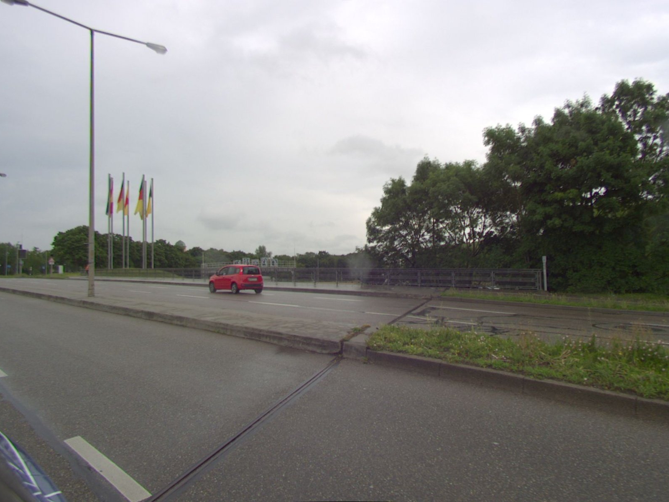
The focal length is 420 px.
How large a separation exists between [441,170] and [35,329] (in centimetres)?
2226

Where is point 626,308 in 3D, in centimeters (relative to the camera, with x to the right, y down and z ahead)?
(1014, 196, 1410)

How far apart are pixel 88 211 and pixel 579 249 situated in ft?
69.4

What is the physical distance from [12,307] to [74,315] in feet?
19.0

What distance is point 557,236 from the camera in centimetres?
2377

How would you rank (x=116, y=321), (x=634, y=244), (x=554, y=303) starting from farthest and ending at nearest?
(x=634, y=244)
(x=554, y=303)
(x=116, y=321)

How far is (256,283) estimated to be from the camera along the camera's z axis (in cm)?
2040

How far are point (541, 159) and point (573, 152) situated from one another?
1.34 meters

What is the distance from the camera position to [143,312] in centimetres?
1105

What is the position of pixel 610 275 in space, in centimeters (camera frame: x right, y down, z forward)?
(1245, 109, 1835)

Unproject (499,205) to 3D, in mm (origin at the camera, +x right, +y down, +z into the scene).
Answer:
(9987, -2692, 24807)

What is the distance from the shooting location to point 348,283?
28.3 m

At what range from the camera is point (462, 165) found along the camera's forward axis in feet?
76.7

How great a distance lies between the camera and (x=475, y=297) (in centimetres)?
1775

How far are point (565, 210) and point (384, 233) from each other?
12.1m

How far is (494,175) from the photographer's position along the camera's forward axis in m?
20.8

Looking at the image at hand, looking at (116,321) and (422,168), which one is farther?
(422,168)

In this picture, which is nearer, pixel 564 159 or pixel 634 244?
pixel 564 159

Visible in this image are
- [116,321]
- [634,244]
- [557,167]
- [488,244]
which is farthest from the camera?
[488,244]

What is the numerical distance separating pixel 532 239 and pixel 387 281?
10.0 m

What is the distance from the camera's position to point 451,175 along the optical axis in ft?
71.8

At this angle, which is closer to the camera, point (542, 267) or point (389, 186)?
point (542, 267)

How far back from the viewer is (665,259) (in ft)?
58.1
